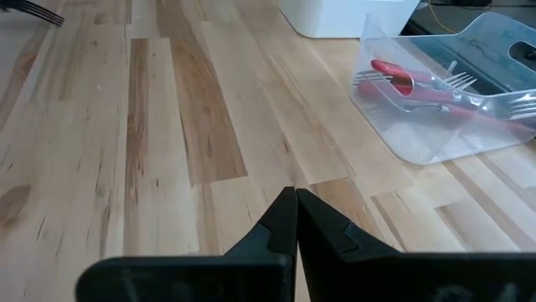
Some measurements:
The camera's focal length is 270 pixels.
Camera distance of the spot at pixel column 492, row 201 in metres? A rough figure will do. Just the number.
Answer: 0.23
How far from the camera would you say the spot at pixel column 191, row 38 is in metres? A rough figure will do. Just the number.
Answer: 0.35
quick q: the spot at pixel column 148, row 46 under 0.72 meters from the cam?
Answer: yep
Which lies at a shorter distance from the camera: the spot at pixel column 75, row 134 or the spot at pixel column 58, row 45?
Answer: spot at pixel column 75, row 134
In this picture, how far from the camera is the spot at pixel column 393, row 229 in metres? A rough figure will do. Just the number.
Answer: 0.20
